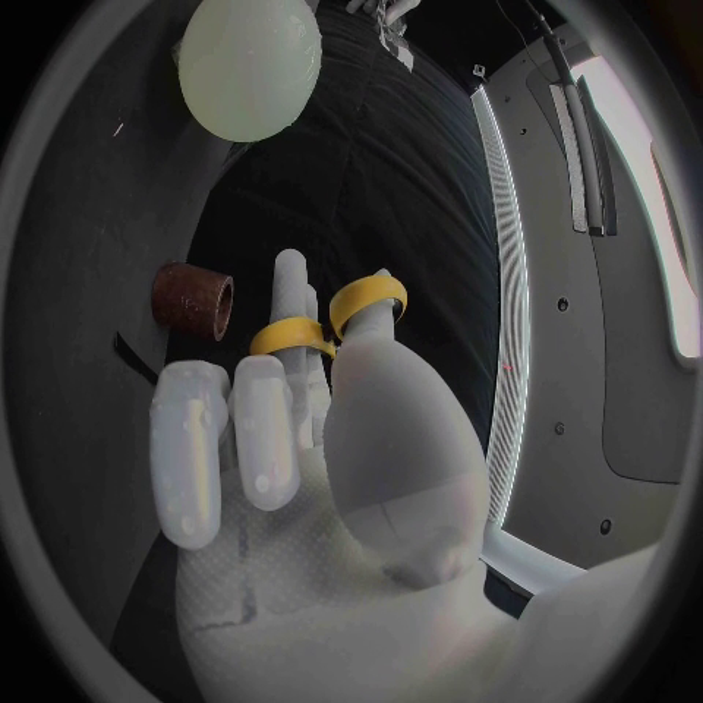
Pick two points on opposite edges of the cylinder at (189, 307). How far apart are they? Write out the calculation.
Real size ≈ 7.6 cm
Endpoints: (183, 331), (200, 269)
Size in pixels = √((200 − 183)² + (331 − 269)²) = 64 px
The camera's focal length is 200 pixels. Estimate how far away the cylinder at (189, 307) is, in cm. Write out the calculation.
Depth = focal length × real size / size in pixels = 200 × 7.6 / 64 = 23.8 cm
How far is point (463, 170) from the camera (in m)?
1.09
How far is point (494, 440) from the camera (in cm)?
114.2
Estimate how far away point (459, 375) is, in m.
1.04
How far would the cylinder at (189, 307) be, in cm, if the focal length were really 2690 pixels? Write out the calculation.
Depth = focal length × real size / size in pixels = 2690 × 7.6 / 64 = 319.4 cm
